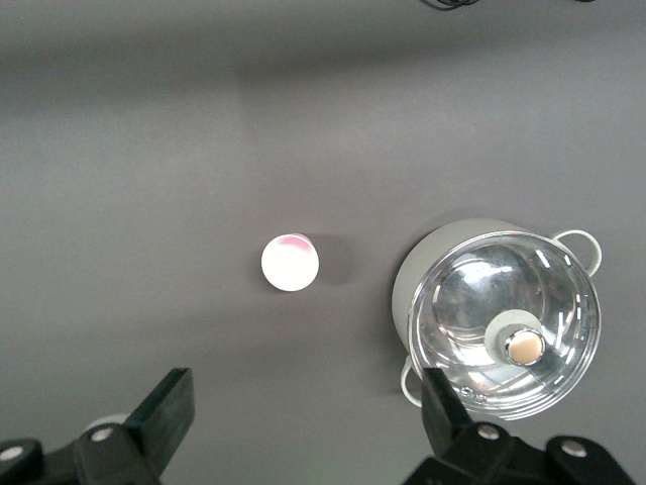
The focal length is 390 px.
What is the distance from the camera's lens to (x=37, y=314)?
0.62m

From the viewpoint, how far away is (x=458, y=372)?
1.738 ft

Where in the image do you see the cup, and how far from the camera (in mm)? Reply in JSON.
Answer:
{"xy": [290, 264], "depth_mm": 520}

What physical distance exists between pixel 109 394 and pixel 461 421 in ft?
2.24

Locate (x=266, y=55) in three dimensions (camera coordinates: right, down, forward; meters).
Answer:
(-0.085, -0.274, 0.563)

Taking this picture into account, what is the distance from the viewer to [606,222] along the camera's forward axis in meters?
0.59

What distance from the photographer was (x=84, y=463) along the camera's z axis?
0.10m

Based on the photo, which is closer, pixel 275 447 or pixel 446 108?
pixel 446 108

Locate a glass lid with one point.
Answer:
(505, 323)

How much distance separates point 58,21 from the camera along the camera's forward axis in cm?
55.9

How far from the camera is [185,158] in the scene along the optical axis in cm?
58.4

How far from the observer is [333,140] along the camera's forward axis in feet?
1.90

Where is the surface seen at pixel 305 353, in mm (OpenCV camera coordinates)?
(-33, 174, 625)

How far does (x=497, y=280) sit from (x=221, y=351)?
0.43 meters

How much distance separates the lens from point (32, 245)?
603 mm

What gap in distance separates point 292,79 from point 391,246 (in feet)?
0.94

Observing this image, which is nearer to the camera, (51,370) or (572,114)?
(572,114)

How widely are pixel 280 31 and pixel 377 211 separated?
296 mm
